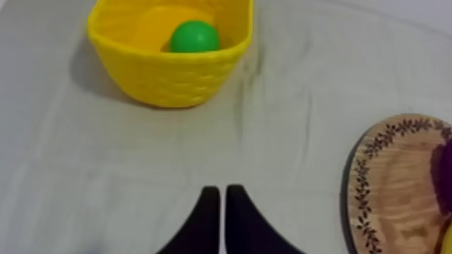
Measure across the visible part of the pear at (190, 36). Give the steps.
Physical size: about 6.5 cm
Endpoints: (170, 36), (218, 36)
Apparent size = 218 - 170 = 48 px
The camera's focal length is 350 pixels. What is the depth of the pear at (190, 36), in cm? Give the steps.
Depth = focal length * physical size / apparent size = 350 * 6.5 / 48 = 47.4 cm
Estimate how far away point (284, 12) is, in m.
0.601
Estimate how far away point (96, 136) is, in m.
0.431
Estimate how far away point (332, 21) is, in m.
0.606
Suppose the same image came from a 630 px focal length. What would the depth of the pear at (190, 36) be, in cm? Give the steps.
Depth = focal length * physical size / apparent size = 630 * 6.5 / 48 = 85.3 cm
